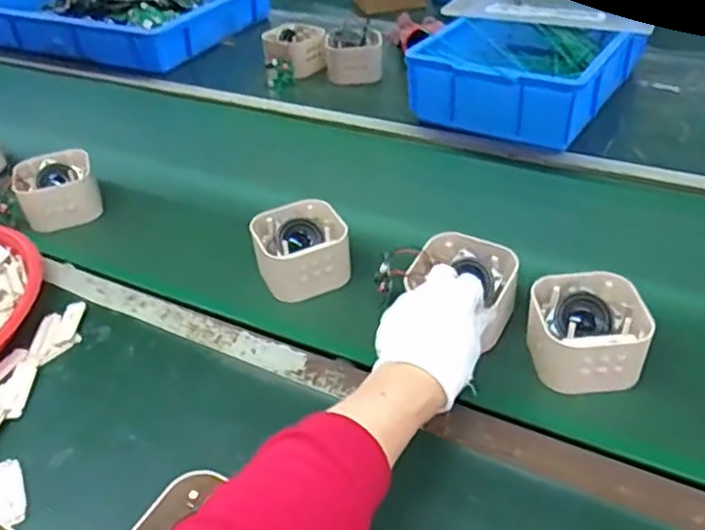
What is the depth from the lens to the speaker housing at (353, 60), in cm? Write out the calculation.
Edges: (324, 56), (382, 56)
Real span parallel to the image plane ≈ 9.4 cm
Span in the image = 382 - 324 = 58 px
Focal length ≈ 670 px
Distance = focal length · real span / span in the image = 670 · 9.4 / 58 = 108.6 cm
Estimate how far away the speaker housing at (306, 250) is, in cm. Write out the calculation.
Edges: (256, 264), (349, 236)
Real span parallel to the image plane ≈ 9.9 cm
Span in the image = √((349 - 256)² + (264 - 236)²) = 97 px
Distance = focal length · real span / span in the image = 670 · 9.9 / 97 = 68.4 cm
